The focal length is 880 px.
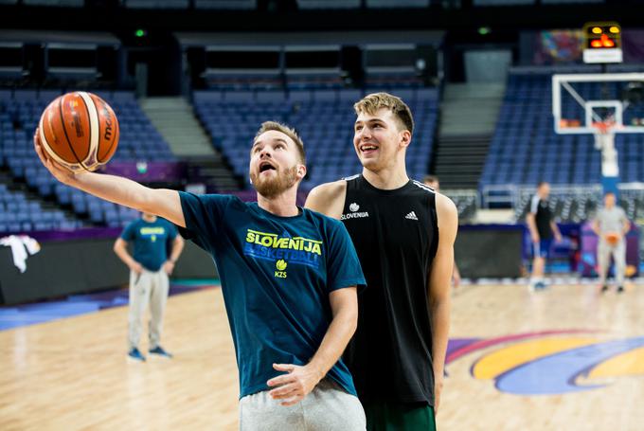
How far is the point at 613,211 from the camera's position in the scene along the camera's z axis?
14938 mm

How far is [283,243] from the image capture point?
292 centimetres

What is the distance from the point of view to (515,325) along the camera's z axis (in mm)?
11516

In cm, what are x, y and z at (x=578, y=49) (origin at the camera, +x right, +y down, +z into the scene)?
(969, -627, 3309)

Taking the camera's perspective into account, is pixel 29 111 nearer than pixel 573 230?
No

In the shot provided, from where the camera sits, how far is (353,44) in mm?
32906

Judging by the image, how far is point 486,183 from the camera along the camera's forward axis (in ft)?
81.0

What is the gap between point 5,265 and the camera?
1382 cm

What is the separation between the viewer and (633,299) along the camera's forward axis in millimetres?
14516

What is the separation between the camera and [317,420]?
2859mm

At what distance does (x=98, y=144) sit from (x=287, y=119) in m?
26.2

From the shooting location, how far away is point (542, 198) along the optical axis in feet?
51.4

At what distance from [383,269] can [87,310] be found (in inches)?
448

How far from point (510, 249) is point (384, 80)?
15765mm

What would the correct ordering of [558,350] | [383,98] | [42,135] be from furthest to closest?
[558,350], [383,98], [42,135]

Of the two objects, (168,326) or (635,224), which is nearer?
(168,326)

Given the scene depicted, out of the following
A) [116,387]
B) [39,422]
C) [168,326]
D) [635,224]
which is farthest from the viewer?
[635,224]

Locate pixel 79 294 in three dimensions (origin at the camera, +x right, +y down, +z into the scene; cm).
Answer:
(-445, 144, 1603)

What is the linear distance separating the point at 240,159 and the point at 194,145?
2493mm

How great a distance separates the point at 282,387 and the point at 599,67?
30593mm

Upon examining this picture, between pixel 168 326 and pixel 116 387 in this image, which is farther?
pixel 168 326

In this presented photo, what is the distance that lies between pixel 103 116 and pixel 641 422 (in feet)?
16.0

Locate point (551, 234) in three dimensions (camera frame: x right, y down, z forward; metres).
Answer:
(4.14, 0.34, 15.78)
